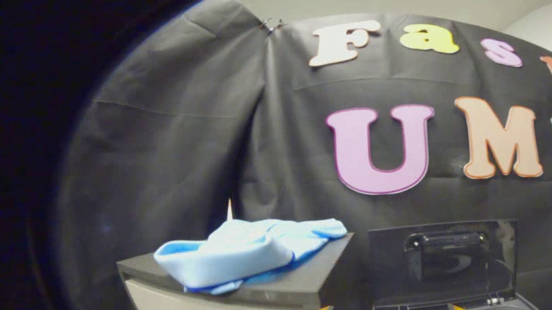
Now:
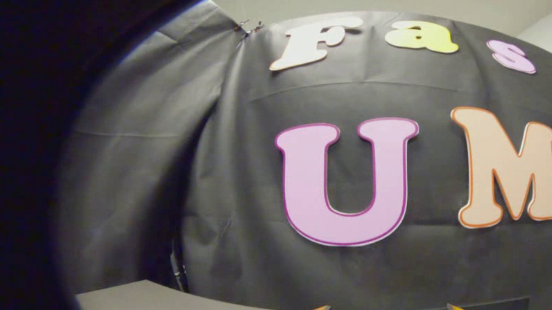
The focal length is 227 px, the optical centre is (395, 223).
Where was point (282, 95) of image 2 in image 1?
[326, 86]
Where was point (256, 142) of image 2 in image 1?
[305, 122]
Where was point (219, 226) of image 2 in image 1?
[277, 188]
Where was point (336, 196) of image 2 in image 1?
[377, 159]
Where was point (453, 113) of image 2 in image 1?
[457, 101]
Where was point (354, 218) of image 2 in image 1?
[390, 173]
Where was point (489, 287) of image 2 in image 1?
[489, 225]
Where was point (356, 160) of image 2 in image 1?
[390, 134]
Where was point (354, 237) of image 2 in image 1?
[390, 187]
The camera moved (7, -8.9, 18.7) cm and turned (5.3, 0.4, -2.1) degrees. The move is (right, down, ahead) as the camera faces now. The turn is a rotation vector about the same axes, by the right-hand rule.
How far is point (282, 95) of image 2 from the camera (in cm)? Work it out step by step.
Match in image 1: (326, 86)
Lens distortion: too large to triangulate
Estimated depth ≈ 42.3 cm
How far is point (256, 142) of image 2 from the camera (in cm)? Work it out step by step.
Match in image 1: (305, 122)
Lens distortion: too large to triangulate
Estimated depth ≈ 43.6 cm
